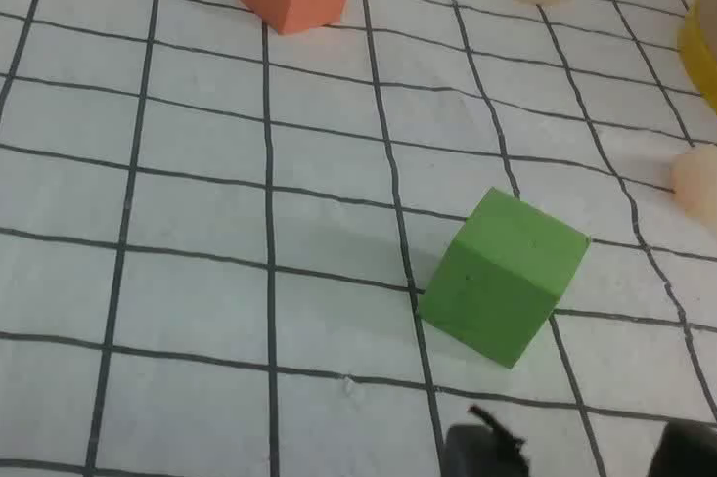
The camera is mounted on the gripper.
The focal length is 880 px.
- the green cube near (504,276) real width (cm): 3
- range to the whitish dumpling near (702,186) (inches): 14
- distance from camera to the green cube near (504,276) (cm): 26
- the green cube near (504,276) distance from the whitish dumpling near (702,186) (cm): 16
